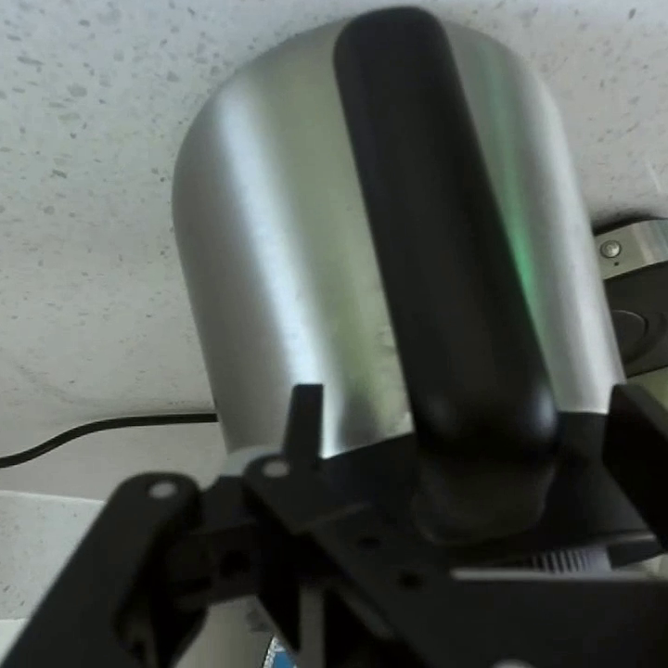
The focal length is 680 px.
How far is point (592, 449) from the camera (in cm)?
16.5
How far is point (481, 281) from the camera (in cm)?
15.9
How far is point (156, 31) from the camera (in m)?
0.21
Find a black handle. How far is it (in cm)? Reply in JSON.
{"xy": [472, 365], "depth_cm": 15.0}
